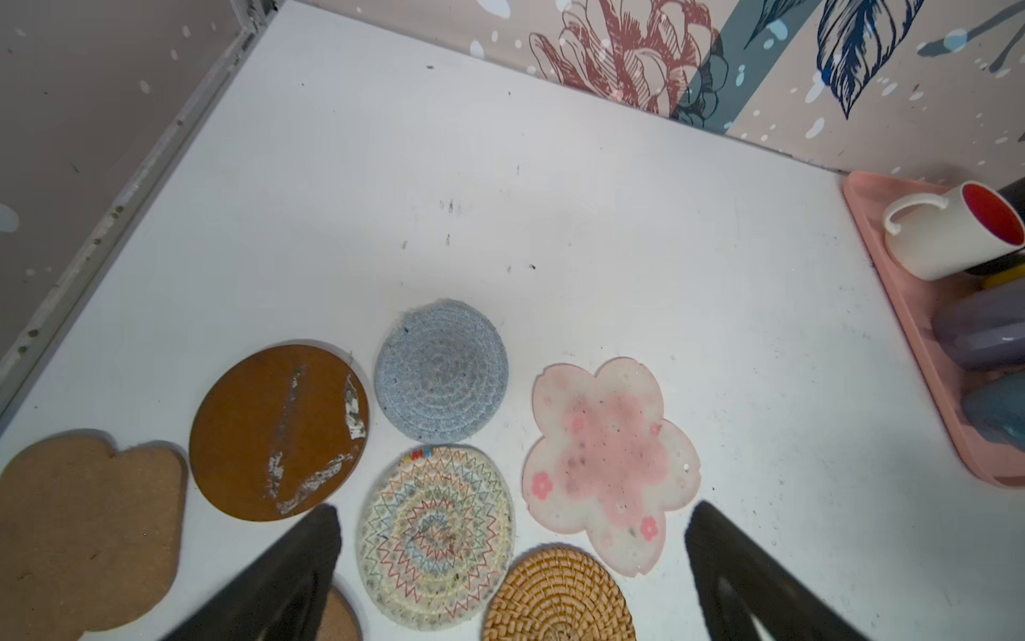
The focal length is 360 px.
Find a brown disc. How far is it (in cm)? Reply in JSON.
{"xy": [283, 417], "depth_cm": 24.9}
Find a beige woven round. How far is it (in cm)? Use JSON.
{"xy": [560, 599], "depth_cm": 24.9}
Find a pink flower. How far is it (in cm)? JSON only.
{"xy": [542, 484], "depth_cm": 27.8}
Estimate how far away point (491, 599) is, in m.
0.243
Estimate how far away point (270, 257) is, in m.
0.300
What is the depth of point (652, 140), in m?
0.456
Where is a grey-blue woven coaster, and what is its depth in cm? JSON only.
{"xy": [443, 364], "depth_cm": 29.6}
